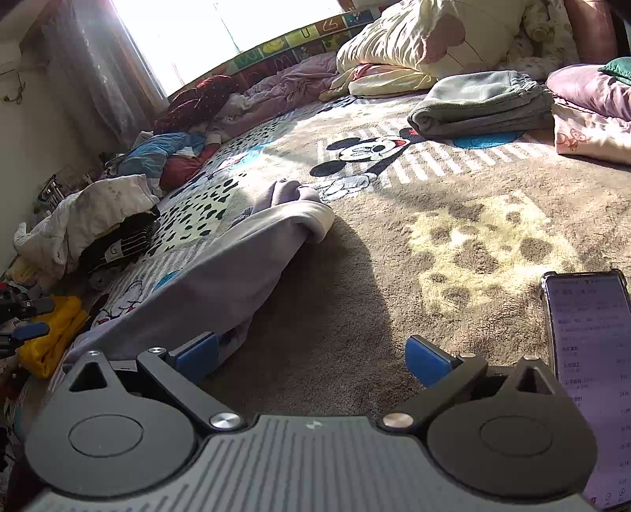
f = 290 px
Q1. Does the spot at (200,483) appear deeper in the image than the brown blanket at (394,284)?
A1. nope

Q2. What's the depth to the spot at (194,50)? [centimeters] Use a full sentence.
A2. In this image, the depth of the spot at (194,50) is roughly 136.5 centimeters.

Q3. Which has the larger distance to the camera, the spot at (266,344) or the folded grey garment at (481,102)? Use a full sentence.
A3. Depth comparison of the spot at (266,344) and the folded grey garment at (481,102): the farther is the folded grey garment at (481,102).

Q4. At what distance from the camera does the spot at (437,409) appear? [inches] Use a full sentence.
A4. The spot at (437,409) appears at a camera distance of 2.4 inches.

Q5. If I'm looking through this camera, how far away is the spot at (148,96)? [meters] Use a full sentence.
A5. The z-distance from the camera to the spot at (148,96) is 1.542 meters.

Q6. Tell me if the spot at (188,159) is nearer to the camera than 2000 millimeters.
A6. yep

